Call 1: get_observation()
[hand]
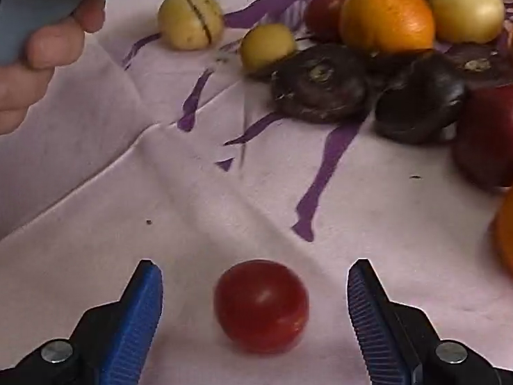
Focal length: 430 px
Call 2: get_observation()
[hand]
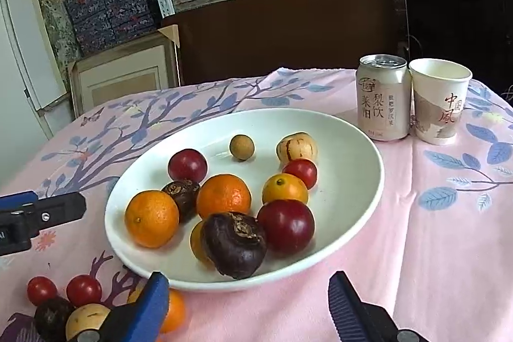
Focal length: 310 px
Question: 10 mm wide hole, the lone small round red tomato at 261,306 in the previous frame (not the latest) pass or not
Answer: No.

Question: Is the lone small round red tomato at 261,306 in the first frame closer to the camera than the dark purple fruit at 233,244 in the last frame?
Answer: Yes.

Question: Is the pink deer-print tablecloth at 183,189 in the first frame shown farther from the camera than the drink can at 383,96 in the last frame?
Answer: No.

